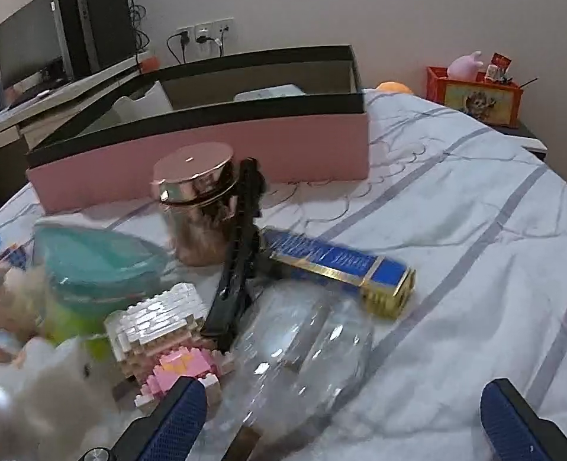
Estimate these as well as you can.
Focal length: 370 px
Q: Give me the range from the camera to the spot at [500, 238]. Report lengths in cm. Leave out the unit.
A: 17
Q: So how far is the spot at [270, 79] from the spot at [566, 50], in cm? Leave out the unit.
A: 141
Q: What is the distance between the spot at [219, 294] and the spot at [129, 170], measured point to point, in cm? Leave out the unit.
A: 16
